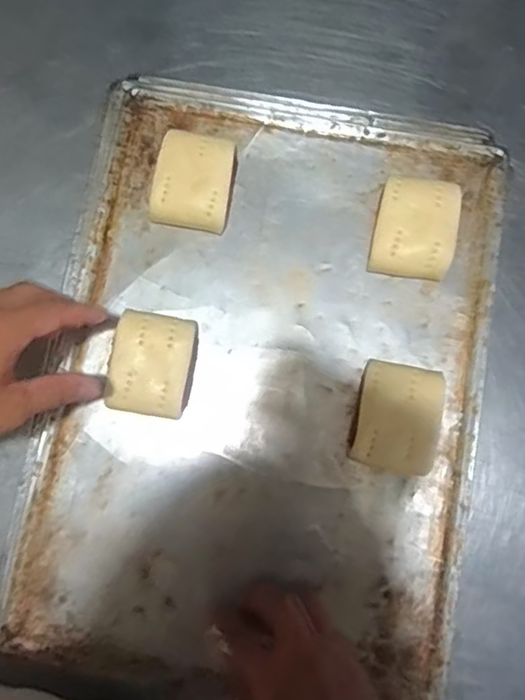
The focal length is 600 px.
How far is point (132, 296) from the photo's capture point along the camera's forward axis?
484 millimetres

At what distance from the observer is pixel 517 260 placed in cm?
51.6

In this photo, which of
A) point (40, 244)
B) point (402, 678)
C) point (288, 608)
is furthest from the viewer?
point (40, 244)

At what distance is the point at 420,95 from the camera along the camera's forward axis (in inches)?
21.40

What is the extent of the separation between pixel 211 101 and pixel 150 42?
105 millimetres

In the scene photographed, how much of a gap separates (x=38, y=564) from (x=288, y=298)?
279 millimetres

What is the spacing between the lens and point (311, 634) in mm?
390

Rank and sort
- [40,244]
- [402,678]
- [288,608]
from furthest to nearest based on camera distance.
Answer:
[40,244] → [402,678] → [288,608]

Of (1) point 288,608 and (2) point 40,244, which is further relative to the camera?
(2) point 40,244

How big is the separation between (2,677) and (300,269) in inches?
15.55

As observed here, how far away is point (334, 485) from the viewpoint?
18.38 inches

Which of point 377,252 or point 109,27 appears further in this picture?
point 109,27

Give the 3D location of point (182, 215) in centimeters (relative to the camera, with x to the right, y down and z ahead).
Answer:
(-6.3, -10.7, 46.7)

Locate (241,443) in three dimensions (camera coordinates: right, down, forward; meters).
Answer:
(-0.016, 0.072, 0.474)

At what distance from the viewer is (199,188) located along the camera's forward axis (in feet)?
1.524

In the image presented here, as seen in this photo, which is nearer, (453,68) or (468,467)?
(468,467)

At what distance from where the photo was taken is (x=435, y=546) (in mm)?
460

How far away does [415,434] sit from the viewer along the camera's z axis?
44.2cm

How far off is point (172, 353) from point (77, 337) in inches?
3.29

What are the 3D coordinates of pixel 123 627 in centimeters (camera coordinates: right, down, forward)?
(-10.3, 20.4, 45.8)

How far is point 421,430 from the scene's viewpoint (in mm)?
442

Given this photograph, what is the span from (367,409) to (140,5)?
423mm

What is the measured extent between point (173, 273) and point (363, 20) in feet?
1.006
